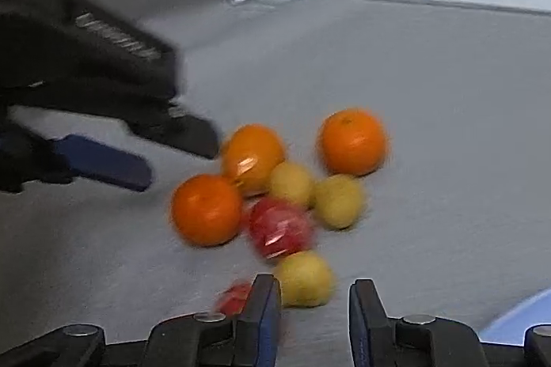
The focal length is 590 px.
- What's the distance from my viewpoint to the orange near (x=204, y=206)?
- Roughly 0.291 m from the viewpoint.
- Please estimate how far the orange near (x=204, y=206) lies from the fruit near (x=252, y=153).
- Around 0.042 m.
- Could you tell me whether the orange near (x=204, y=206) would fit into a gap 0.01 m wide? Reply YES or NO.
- NO
